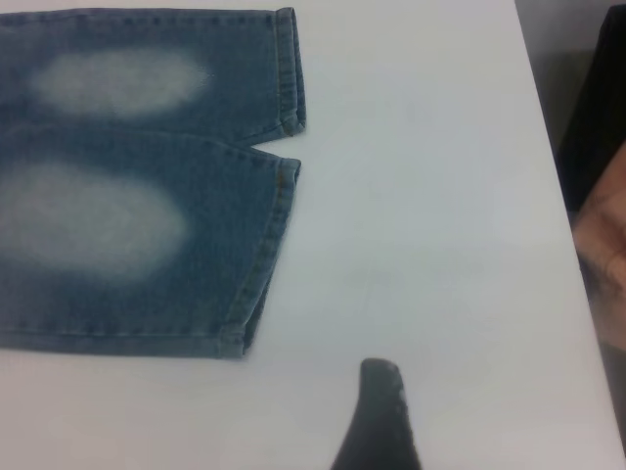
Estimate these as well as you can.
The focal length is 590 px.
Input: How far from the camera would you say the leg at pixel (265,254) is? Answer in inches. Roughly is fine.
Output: 19 inches
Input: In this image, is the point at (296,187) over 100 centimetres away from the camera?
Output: no
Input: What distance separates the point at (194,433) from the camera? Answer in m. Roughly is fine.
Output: 0.40 metres
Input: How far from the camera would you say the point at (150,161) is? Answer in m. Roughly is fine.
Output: 0.52 metres
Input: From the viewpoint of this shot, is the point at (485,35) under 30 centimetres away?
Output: no
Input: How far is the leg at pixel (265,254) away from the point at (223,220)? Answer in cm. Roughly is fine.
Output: 5 centimetres
